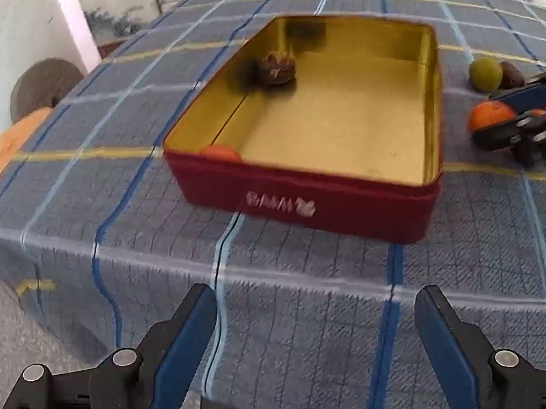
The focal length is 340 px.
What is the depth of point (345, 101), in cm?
30.6
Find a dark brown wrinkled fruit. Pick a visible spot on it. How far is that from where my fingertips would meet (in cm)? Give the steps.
Where the fingertips would meet: pixel (313, 287), depth ≈ 13.1 cm
Dark brown wrinkled fruit: pixel (277, 70), depth ≈ 31.5 cm
Forward = object depth - fingertip depth = 31.5 - 13.1 = 18.4 cm
Right of the fingertips ≈ -3.5 cm
Down from the fingertips ≈ -16.0 cm
Distance = √(forward² + right² + down²) = √(18.4² + (-3.5)² + (-16.0)²) = 24.6 cm
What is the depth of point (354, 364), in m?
0.165
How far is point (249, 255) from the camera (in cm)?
20.5
